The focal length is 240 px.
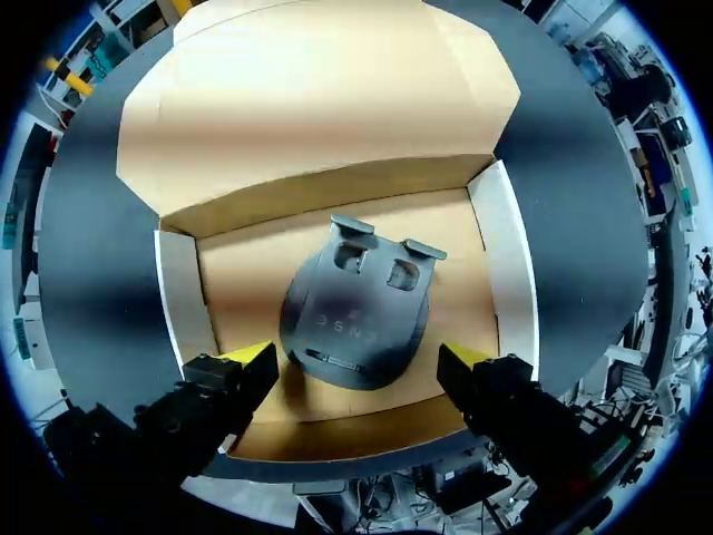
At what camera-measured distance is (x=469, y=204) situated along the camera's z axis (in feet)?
0.453

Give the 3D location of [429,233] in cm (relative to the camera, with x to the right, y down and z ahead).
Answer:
(4.2, -1.7, 13.5)

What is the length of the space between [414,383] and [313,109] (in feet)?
0.526

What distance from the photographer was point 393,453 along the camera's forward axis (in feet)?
0.310

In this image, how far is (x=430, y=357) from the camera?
13.2cm

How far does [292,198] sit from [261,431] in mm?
148

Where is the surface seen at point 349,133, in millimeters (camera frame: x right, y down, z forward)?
(-4, -56, 92)

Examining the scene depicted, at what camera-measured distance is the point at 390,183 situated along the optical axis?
11.9 cm

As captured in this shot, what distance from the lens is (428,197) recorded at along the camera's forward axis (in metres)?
0.137

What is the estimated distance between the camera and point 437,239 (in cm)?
13.5

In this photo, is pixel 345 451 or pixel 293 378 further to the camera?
pixel 293 378

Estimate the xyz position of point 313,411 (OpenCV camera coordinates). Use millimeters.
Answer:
(-29, 96, 126)

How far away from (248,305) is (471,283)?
0.449ft

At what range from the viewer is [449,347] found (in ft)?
0.304

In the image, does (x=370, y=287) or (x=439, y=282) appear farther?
(x=439, y=282)

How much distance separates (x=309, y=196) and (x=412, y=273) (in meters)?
0.065

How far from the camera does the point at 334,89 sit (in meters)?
0.087

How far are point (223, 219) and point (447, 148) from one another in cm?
12.1

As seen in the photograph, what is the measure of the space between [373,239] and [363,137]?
4.8 cm

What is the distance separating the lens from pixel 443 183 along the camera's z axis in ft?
0.419

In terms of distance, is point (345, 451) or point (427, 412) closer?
point (345, 451)
